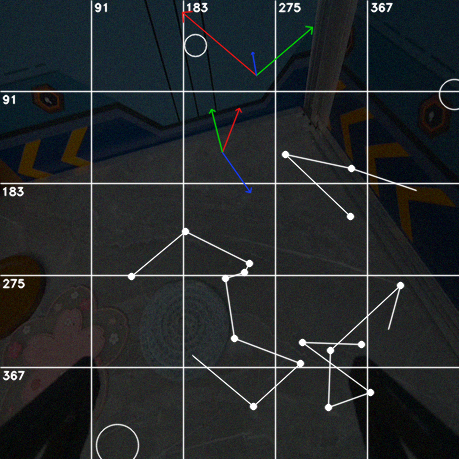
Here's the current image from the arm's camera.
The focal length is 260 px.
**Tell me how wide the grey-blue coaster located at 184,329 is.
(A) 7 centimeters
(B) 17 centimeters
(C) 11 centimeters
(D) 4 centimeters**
C

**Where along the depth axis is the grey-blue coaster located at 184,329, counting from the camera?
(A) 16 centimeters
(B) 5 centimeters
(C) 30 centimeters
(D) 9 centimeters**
C

